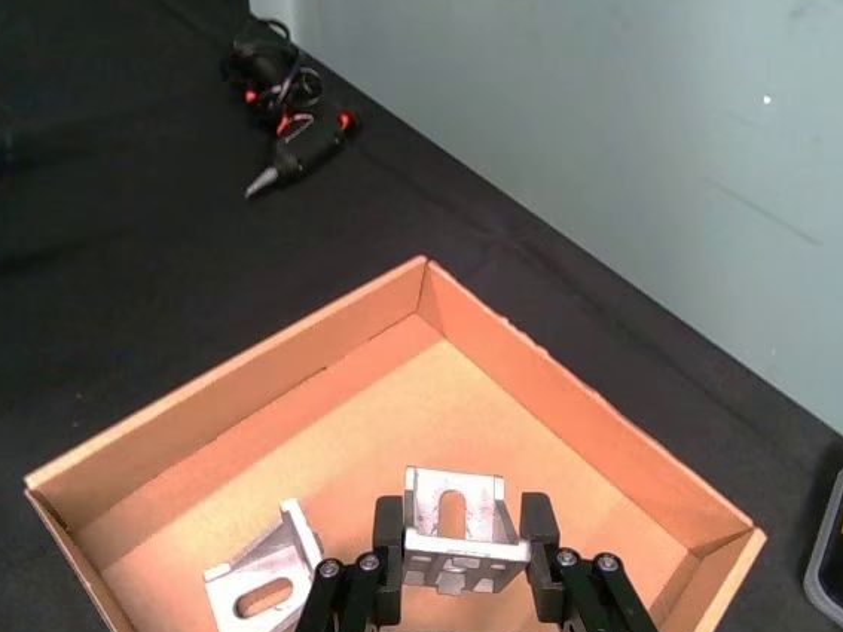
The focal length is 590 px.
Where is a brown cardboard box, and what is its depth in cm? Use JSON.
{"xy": [405, 372], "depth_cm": 30.8}
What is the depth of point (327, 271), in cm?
35.0
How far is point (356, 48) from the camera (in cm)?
90.3
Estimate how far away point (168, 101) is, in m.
0.44
